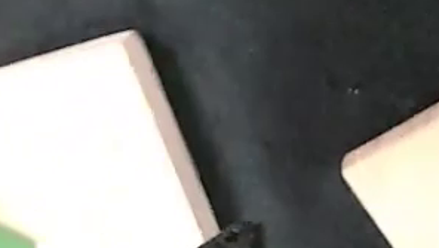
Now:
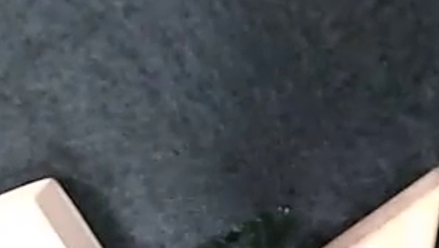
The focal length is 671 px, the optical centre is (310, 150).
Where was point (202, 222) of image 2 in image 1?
[273, 97]
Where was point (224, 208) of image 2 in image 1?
[297, 83]
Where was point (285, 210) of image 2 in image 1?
[355, 91]
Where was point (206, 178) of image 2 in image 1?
[285, 49]
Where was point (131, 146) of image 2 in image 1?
[217, 7]
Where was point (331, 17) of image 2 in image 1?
out of view
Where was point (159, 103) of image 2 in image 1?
out of view
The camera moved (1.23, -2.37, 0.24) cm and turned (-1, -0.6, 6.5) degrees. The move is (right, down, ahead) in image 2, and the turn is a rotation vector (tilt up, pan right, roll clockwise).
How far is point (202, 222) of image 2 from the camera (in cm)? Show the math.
In image 1: (273, 97)
Lens distortion: small
With the camera's turn undone = (273, 97) rotated by (1, 0.6, -6.5) degrees = (274, 89)
Parallax in y = 89 − 222 = -133 px
Pixels from centre = 89 − 150 = -61 px
Depth = (focal length × move down − pixels from centre × move ahead) / parallax = (671 × (-2.37) − (-61) × 0.24) / (-133) = (-1590.27 − (-14.64)) / (-133) = -1575.63 / (-133) = 11.8 cm
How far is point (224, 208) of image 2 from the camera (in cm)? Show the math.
In image 1: (297, 83)
Lens distortion: small
With the camera's turn undone = (297, 83) rotated by (1, 0.6, -6.5) degrees = (296, 73)
Parallax in y = 73 − 208 = -135 px
Pixels from centre = 73 − 150 = -77 px
Depth = (focal length × move down − pixels from centre × move ahead) / parallax = (671 × (-2.37) − (-77) × 0.24) / (-135) = (-1590.27 − (-18.48)) / (-135) = -1571.79 / (-135) = 11.6 cm
